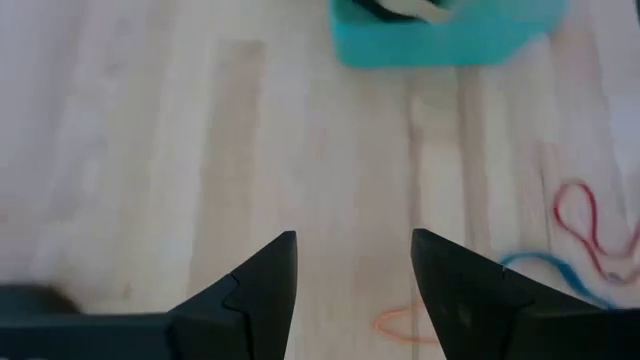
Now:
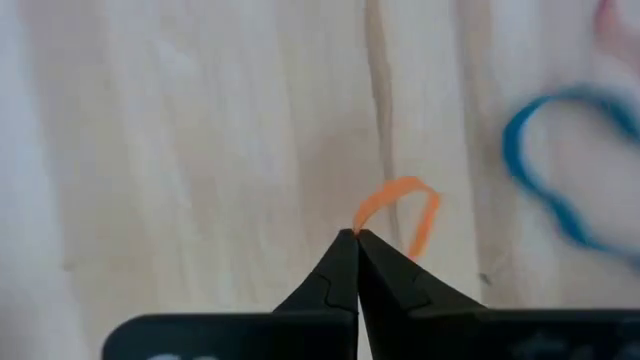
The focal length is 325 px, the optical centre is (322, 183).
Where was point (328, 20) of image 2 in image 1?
[387, 184]
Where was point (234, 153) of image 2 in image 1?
[314, 255]
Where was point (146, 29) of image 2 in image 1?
[276, 169]
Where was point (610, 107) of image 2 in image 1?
[564, 268]
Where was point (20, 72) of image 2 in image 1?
[194, 181]
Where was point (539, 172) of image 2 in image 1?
hidden
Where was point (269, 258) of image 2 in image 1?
[323, 333]
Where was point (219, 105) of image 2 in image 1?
[311, 222]
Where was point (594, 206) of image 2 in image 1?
hidden
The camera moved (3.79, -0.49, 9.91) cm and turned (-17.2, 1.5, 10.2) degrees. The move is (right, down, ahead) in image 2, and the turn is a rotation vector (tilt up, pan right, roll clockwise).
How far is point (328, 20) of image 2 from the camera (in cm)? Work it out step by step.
Same point in image 1: (387, 184)
Lens distortion: small
Corrected for the turn = (387, 184) rotated by (17.2, -1.5, -10.2) degrees = (371, 73)
Shift in y = 73 - 20 = 53 px
Pixels from centre = 73 - 183 = -110 px
Depth = (focal length * move down - pixels from centre * move ahead) / shift = (325 * (-0.49) - (-110) * 9.91) / 53 = (-159.25 - (-1090.1)) / 53 = 930.85 / 53 = 17.6 cm
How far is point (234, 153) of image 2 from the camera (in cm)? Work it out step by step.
Same point in image 1: (314, 255)
Lens distortion: small
Corrected for the turn = (314, 255) rotated by (17.2, -1.5, -10.2) degrees = (310, 158)
Shift in x = 310 - 234 = 76 px
Pixels from centre = 310 - 322 = -12 px
Depth = (focal length * move right - pixels from centre * move ahead) / shift = (325 * 3.79 - (-12) * 9.91) / 76 = (1231.75 - (-118.92)) / 76 = 1350.67 / 76 = 17.8 cm
